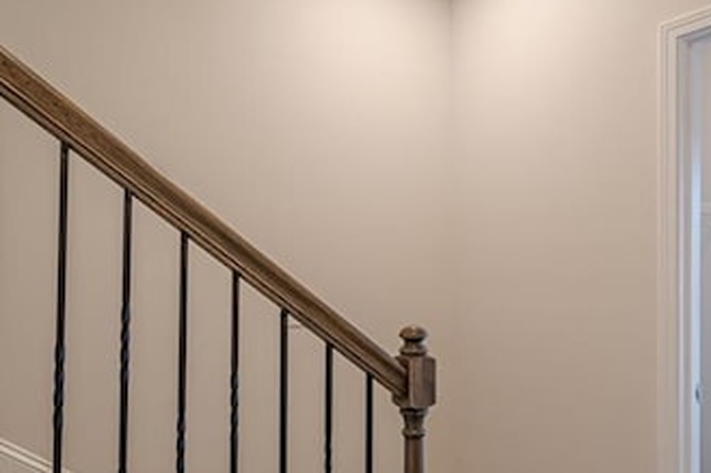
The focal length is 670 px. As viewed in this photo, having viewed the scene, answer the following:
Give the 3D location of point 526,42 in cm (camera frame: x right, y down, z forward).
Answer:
(67, -75, 265)

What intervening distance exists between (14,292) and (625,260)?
1.97m

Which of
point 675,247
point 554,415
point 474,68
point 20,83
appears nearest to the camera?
point 20,83

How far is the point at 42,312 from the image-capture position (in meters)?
2.19

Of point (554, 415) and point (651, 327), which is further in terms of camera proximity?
point (554, 415)

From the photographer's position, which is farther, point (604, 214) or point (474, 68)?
point (474, 68)

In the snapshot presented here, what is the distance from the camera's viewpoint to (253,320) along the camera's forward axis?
2534 millimetres

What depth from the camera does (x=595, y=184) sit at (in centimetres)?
232

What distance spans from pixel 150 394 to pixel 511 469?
1.44 m

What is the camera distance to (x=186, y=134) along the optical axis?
8.02 ft

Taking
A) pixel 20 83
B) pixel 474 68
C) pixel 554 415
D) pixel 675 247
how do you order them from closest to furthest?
pixel 20 83 < pixel 675 247 < pixel 554 415 < pixel 474 68

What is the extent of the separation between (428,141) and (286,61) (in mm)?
719

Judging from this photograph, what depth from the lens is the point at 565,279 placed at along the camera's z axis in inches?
95.6

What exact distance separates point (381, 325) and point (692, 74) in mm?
1469

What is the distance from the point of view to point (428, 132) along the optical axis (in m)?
2.98

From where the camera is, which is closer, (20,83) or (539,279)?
(20,83)

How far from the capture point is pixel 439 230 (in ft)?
9.80

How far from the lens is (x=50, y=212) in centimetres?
222

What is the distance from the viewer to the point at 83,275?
7.39 feet

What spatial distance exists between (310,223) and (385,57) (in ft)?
2.62

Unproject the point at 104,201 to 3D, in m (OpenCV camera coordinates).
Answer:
(-0.83, -0.11, 2.30)

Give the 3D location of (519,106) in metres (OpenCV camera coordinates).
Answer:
(0.65, -0.51, 2.67)

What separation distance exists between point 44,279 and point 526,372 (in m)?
1.76
